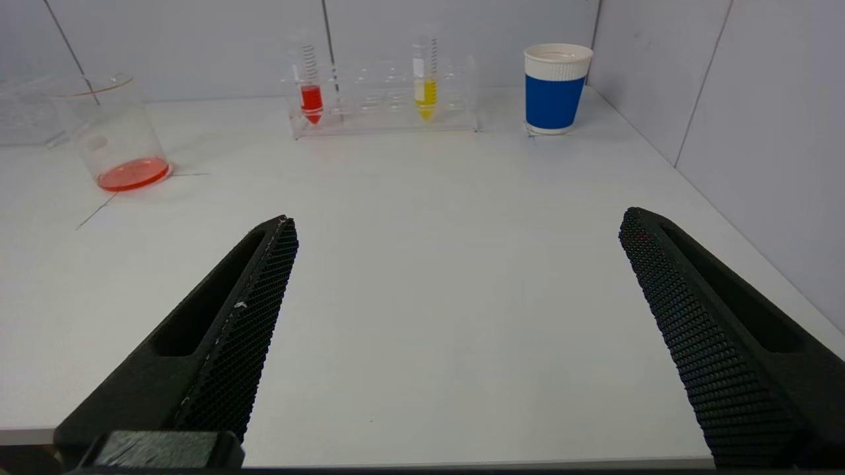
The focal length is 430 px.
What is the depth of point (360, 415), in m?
0.238
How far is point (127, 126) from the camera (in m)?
0.432
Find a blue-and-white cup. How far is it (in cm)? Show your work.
Pixel: (552, 101)
Edge pixels: (558, 43), (558, 134)
Apparent size = 134 - 43 = 91 px
Actual size ≈ 11.0 cm
Distance from the camera = focal length × actual size / apparent size = 430 × 11.0 / 91 = 52.0 cm
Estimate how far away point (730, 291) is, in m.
0.091
